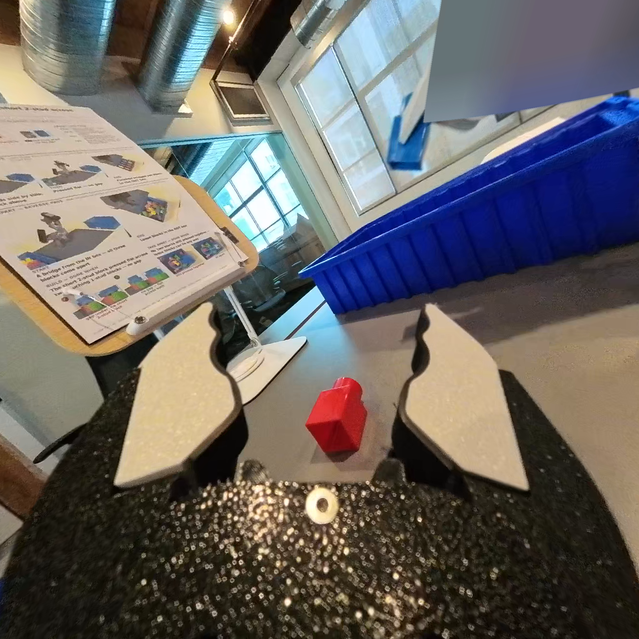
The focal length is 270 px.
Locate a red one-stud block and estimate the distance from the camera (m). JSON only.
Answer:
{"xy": [337, 416], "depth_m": 0.192}

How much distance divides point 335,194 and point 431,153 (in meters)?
1.510

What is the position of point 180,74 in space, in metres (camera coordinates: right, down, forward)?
(-1.286, -2.267, 2.476)

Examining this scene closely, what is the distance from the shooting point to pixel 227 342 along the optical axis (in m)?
3.023

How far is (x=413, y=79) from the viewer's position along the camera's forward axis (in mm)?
3258

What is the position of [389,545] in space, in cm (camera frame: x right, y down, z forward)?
(1.2, 3.8, 4.5)

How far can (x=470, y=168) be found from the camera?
3352 millimetres

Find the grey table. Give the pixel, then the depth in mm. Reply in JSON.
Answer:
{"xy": [536, 345], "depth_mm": 196}

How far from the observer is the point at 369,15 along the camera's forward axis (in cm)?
317.3

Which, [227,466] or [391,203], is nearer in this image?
[227,466]

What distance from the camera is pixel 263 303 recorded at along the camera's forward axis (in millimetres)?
3726

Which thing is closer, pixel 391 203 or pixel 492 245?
pixel 492 245

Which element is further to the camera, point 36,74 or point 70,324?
point 36,74

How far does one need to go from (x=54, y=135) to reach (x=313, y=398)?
0.591 metres

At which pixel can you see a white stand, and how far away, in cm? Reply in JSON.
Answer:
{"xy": [262, 359], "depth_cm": 47.7}

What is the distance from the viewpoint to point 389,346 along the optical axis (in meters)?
0.304

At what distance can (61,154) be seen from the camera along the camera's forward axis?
1.384 feet

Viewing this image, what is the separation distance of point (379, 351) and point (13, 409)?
3784 millimetres

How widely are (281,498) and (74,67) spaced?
3305 millimetres

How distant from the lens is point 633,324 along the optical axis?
0.171 meters
